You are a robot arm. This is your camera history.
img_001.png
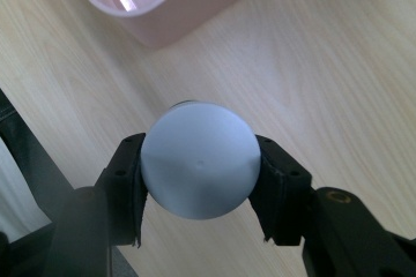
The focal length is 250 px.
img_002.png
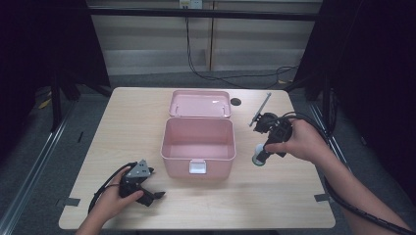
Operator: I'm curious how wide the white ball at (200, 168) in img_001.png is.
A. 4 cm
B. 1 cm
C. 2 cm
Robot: A
